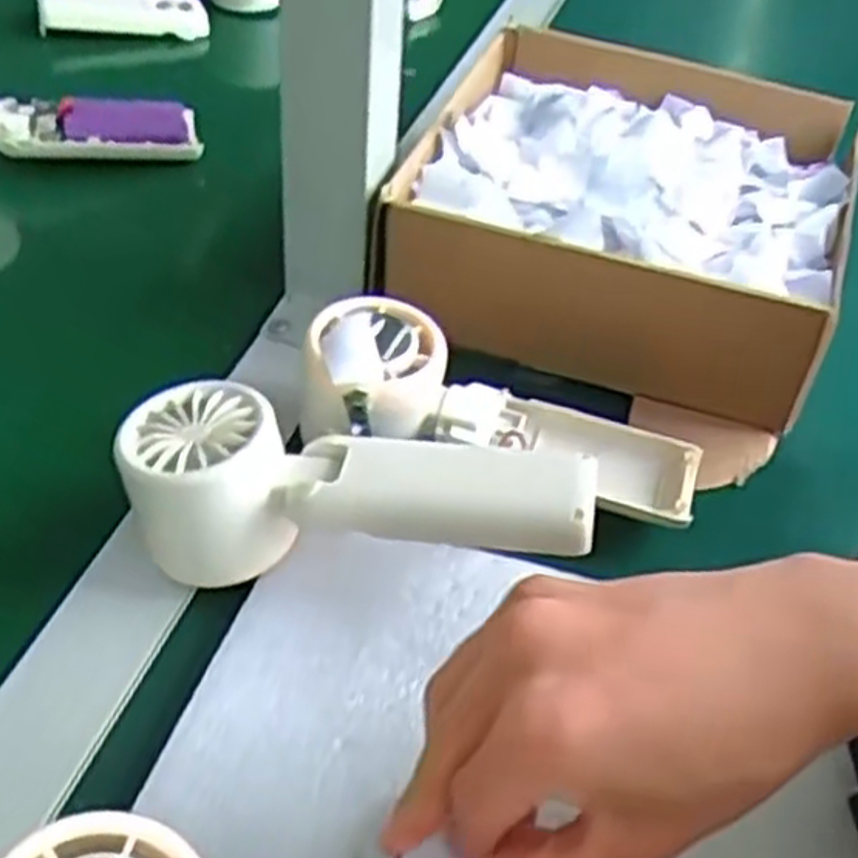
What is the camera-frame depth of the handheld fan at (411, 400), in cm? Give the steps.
Edge pixels: (304, 360), (701, 451)
True size parallel to the image plane: about 16.6 cm
Size in the image = sqrt((701 - 304)^2 + (451 - 360)^2) = 407 px
Focal length: about 1050 px
Depth = focal length * true size / size in the image = 1050 * 16.6 / 407 = 42.8 cm
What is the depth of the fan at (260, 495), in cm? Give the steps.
Edge pixels: (129, 504), (595, 461)
True size parallel to the image plane: about 16.8 cm
Size in the image = sqrt((595 - 129)^2 + (504 - 461)^2) = 468 px
Depth = focal length * true size / size in the image = 1050 * 16.8 / 468 = 37.7 cm
